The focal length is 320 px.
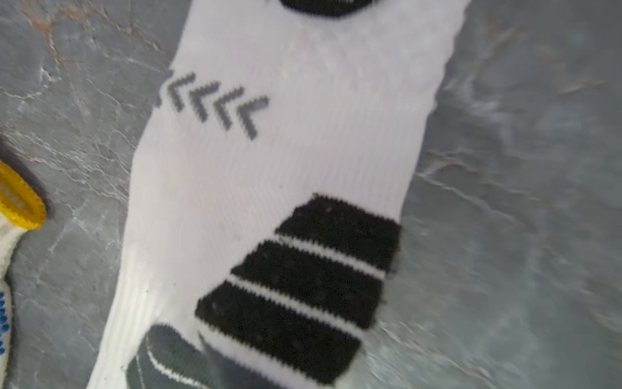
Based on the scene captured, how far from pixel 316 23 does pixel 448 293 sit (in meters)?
0.12

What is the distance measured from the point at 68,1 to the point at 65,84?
3.1 centimetres

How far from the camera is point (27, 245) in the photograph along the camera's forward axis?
135 millimetres

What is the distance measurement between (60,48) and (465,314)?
0.671 ft

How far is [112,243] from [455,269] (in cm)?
15.2

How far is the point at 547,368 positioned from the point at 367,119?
4.99 inches

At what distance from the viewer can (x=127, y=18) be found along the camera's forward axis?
12.6 cm

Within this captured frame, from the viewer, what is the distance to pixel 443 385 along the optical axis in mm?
151

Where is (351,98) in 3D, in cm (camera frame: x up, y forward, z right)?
(3.4, 13.0, 1.4)

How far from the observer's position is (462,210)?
0.467ft

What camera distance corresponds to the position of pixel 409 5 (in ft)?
0.42

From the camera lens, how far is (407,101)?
0.433 ft

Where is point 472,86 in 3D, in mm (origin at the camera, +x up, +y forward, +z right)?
(39, 137, 61)

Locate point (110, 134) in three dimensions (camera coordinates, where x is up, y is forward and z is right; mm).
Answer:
(25, 130, -88)

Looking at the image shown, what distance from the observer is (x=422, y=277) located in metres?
0.14

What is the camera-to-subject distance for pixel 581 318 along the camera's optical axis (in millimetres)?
150

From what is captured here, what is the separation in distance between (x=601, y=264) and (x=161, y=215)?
7.13 inches

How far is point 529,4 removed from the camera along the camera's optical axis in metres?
0.14
